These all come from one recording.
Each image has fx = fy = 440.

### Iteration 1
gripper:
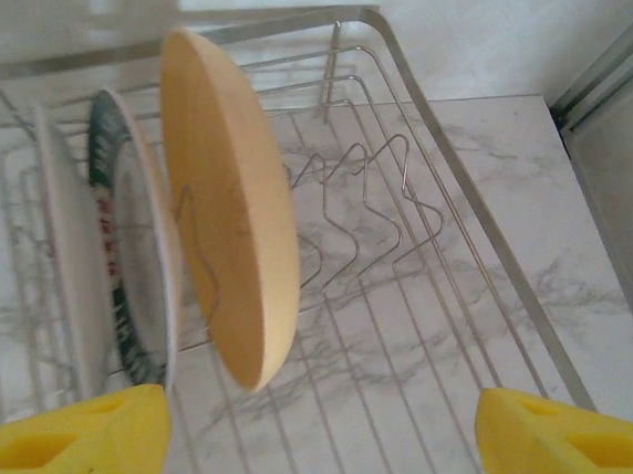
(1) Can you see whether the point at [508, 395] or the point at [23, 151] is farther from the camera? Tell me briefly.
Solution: The point at [23, 151].

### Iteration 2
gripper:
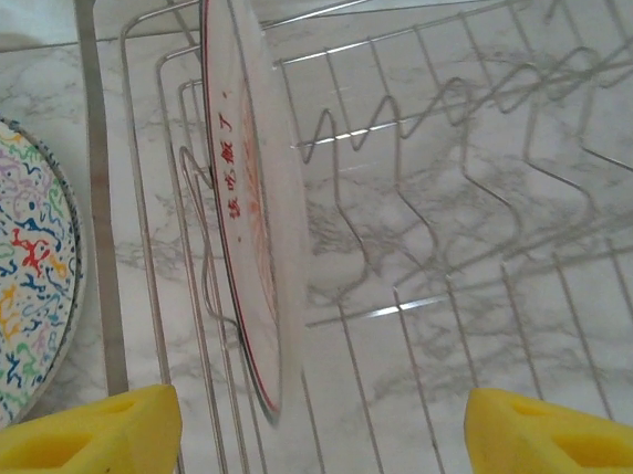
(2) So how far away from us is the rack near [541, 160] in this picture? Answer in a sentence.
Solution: It's 27.8 cm away.
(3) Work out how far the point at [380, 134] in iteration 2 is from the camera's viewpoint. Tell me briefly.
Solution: Estimated at 29.3 cm.
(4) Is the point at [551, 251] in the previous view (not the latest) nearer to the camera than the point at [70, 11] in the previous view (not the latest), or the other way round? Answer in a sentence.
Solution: It looks like the point at [70, 11] in the previous view (not the latest) is nearer.
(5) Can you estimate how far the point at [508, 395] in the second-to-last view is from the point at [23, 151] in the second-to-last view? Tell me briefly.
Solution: Roughly 41.5 cm in a straight line.
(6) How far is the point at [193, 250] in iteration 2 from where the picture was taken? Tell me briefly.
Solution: 28.8 cm.
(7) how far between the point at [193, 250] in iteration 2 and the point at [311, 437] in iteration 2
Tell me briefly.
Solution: 13.9 cm or so.
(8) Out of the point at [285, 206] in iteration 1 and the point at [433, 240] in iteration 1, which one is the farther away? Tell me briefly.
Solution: Farther: the point at [433, 240] in iteration 1
